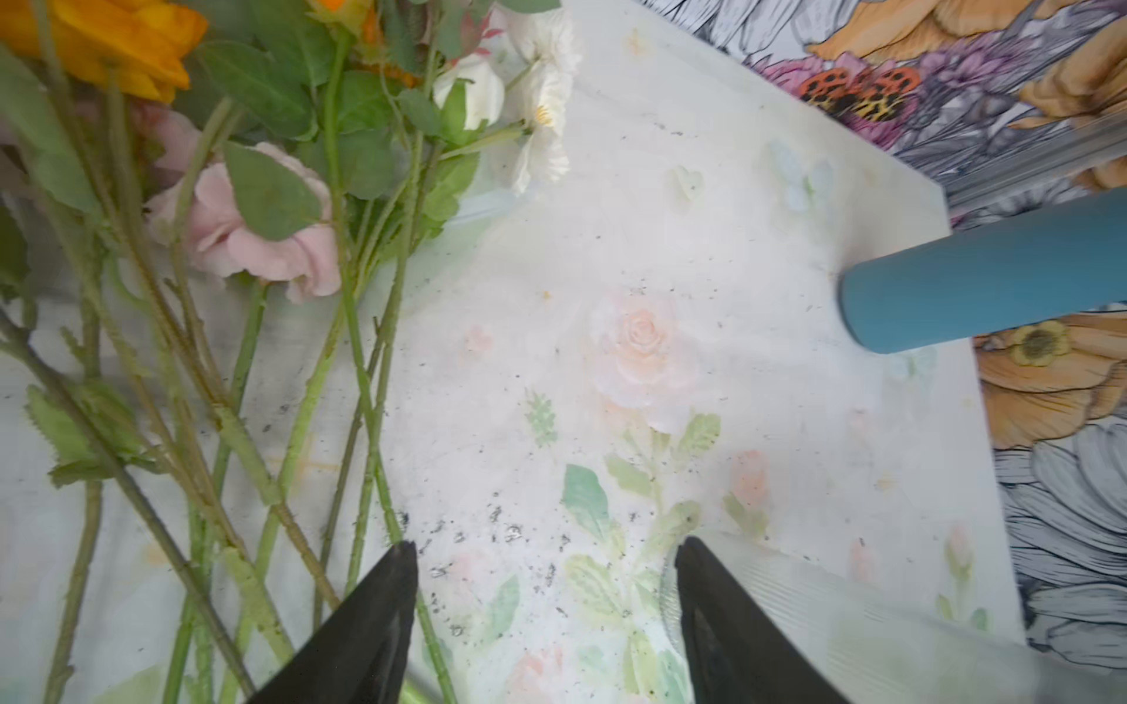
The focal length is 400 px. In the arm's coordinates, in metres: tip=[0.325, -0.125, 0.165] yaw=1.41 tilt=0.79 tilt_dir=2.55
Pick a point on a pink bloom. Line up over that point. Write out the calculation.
Pink bloom: pixel (225, 247)
Where the gripper would land: (442, 492)
Error right in the image ≈ -0.106 m
Error up in the image ≈ 0.105 m
Image right, in the arm's axes = (cos(yaw), sin(yaw)) = (cos(1.41), sin(1.41)) = (0.160, 0.987)
Image up, in the arm's axes = (-sin(yaw), cos(yaw)) = (-0.987, 0.160)
Move = error right × image right + error up × image up = -0.106 × (0.160, 0.987) + 0.105 × (-0.987, 0.160) = (-0.121, -0.088) m
Target = tip + move = (0.325, -0.125) + (-0.121, -0.088) = (0.204, -0.213) m
Distance to move = √((-0.121)² + (-0.088)²) = 0.150 m
Lined up to begin with (within 0.02 m)? 0.150 ≥ 0.02, so no
